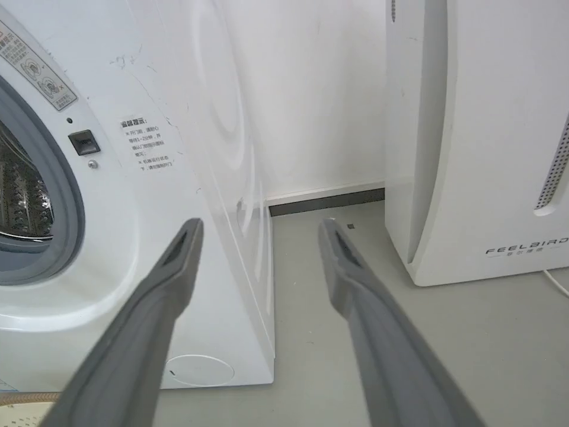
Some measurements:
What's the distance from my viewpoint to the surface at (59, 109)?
23.7 cm
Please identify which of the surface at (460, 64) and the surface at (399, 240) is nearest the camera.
the surface at (460, 64)
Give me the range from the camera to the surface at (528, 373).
48.1 cm
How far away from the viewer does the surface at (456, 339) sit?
54.3 cm
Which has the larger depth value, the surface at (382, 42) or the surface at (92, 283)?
the surface at (382, 42)
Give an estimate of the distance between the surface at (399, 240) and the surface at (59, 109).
63.4 cm
